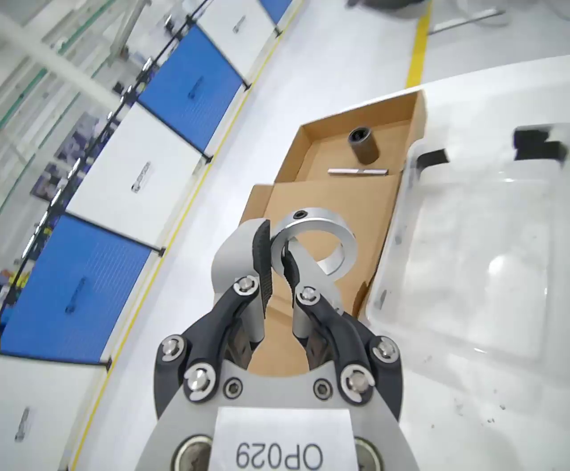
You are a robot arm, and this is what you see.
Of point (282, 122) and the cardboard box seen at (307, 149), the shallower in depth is the cardboard box seen at (307, 149).
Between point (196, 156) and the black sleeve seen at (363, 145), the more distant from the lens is point (196, 156).
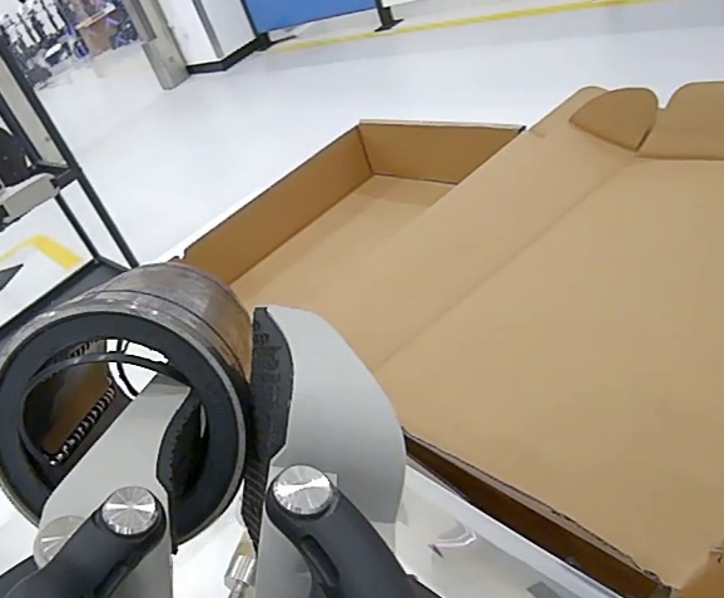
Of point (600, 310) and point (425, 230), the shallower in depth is point (600, 310).
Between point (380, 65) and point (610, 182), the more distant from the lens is point (380, 65).
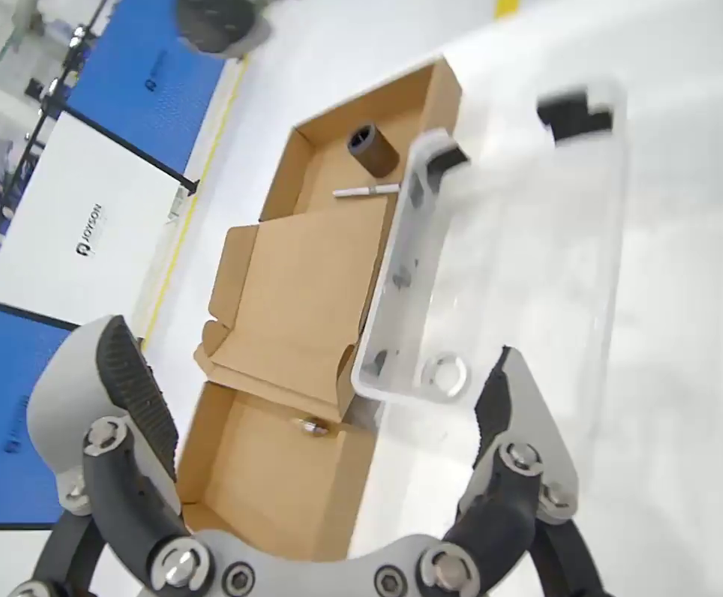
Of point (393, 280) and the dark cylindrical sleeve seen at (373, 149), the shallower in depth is point (393, 280).
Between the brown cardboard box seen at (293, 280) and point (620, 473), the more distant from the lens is the brown cardboard box seen at (293, 280).
